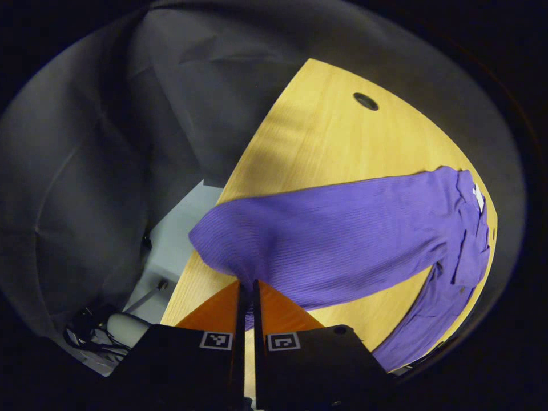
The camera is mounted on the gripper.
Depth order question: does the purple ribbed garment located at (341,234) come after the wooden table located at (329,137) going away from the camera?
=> No.
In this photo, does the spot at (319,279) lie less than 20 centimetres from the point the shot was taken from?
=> Yes.
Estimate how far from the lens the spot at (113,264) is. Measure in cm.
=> It's 36 centimetres away.
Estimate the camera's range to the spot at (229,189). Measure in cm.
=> Its depth is about 18 centimetres.
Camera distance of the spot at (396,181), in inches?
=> It's about 9 inches away.
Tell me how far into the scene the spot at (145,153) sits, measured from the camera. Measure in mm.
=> That's 429 millimetres.
